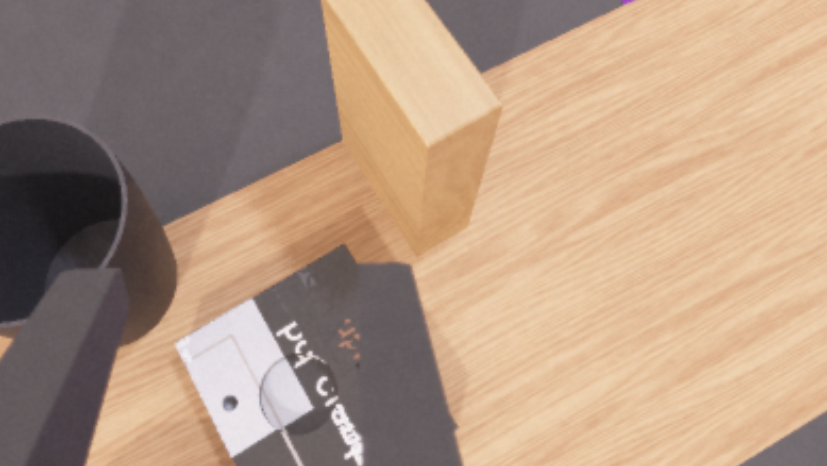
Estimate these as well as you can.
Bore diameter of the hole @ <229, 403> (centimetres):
0.7
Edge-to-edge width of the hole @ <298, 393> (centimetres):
3.4
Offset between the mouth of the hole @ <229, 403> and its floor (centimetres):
1.0
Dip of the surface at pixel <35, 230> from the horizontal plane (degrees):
83
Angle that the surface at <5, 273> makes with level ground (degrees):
84
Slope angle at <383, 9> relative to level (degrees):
0
